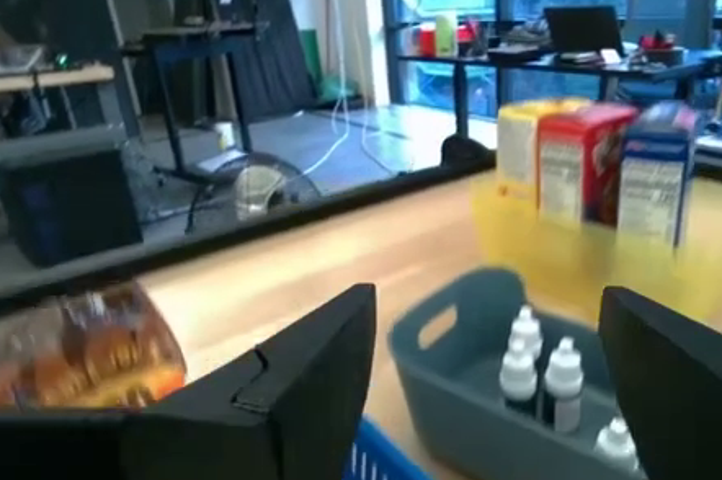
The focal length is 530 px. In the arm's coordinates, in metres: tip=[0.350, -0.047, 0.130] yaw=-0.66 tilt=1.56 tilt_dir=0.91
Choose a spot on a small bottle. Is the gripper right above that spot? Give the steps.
Small bottle: pixel (518, 376)
Where the gripper would land: below the picture
Offset right in the picture ≈ 0.029 m
Offset up in the picture ≈ 0.115 m
Picture right, in the arm's axes = (cos(yaw), sin(yaw)) = (cos(-0.66), sin(-0.66)) = (0.790, -0.613)
Picture up, in the arm's axes = (-sin(yaw), cos(yaw)) = (0.613, 0.790)
Move = offset right × picture right + offset up × picture up = 0.029 × (0.790, -0.613) + 0.115 × (0.613, 0.790) = (0.093, 0.073) m
Target = tip + move = (0.350, -0.047) + (0.093, 0.073) = (0.443, 0.026) m
Distance to move = √(0.093² + 0.073²) = 0.118 m
Lined up (within 0.02 m)? 0.118 ≥ 0.02, so no
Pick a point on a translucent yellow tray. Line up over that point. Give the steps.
Translucent yellow tray: pixel (572, 260)
Where the gripper would land: below the picture
Offset right in the picture ≈ 0.083 m
Offset up in the picture ≈ 0.239 m
Picture right, in the arm's axes = (cos(yaw), sin(yaw)) = (cos(-0.66), sin(-0.66)) = (0.790, -0.613)
Picture up, in the arm's axes = (-sin(yaw), cos(yaw)) = (0.613, 0.790)
Move = offset right × picture right + offset up × picture up = 0.083 × (0.790, -0.613) + 0.239 × (0.613, 0.790) = (0.212, 0.138) m
Target = tip + move = (0.350, -0.047) + (0.212, 0.138) = (0.562, 0.091) m
Distance to move = √(0.212² + 0.138²) = 0.253 m
Lined up before the move (within 0.02 m)? 0.253 ≥ 0.02, so no
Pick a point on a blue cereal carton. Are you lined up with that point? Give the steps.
Blue cereal carton: pixel (659, 137)
Where the gripper would land: below the picture
Offset right in the picture ≈ 0.127 m
Offset up in the picture ≈ 0.231 m
Picture right, in the arm's axes = (cos(yaw), sin(yaw)) = (cos(-0.66), sin(-0.66)) = (0.790, -0.613)
Picture up, in the arm's axes = (-sin(yaw), cos(yaw)) = (0.613, 0.790)
Move = offset right × picture right + offset up × picture up = 0.127 × (0.790, -0.613) + 0.231 × (0.613, 0.790) = (0.242, 0.105) m
Target = tip + move = (0.350, -0.047) + (0.242, 0.105) = (0.592, 0.058) m
Distance to move = √(0.242² + 0.105²) = 0.264 m
Lined up (within 0.02 m)? 0.264 ≥ 0.02, so no
